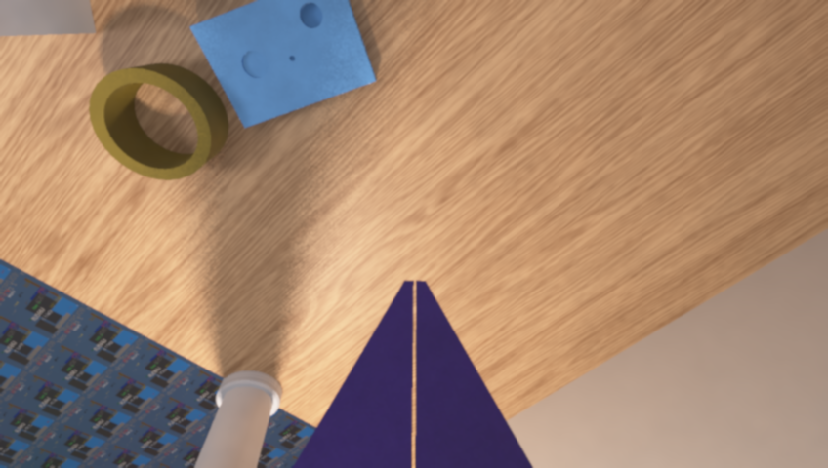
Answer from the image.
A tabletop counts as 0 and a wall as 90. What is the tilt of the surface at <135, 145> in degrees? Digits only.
90
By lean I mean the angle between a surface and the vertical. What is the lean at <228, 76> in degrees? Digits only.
90
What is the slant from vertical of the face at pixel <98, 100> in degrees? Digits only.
90
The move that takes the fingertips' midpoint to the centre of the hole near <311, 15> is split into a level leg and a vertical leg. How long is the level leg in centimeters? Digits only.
10.6
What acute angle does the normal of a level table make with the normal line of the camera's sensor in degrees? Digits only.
29
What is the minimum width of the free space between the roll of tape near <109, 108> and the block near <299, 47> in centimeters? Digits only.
1.5
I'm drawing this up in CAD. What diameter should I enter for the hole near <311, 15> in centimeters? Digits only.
2.0
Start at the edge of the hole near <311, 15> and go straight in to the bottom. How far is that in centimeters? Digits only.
1.1
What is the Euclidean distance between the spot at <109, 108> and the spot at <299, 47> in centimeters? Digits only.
17.5
